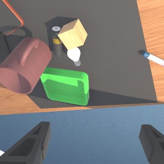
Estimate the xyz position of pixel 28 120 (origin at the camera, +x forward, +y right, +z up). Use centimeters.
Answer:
(254.1, -83.7, -61.6)

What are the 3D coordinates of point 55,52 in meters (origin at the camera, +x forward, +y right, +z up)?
(0.350, -0.058, 0.064)

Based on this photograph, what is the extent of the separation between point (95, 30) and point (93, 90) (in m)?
0.185

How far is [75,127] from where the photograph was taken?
2298mm

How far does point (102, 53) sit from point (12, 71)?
0.206 meters

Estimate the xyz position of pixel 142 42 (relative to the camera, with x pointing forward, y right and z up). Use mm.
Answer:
(299, 114, 75)

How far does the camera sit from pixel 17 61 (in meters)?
0.306

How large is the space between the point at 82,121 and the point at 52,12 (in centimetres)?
191.5

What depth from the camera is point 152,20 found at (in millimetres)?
266

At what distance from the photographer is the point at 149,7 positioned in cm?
25.3

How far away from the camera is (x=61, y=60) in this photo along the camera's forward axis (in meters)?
0.390

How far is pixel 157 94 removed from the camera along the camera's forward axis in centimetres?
39.5

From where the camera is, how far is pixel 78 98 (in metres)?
0.481

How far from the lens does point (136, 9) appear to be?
10.17 inches

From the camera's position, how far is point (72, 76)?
0.390 m
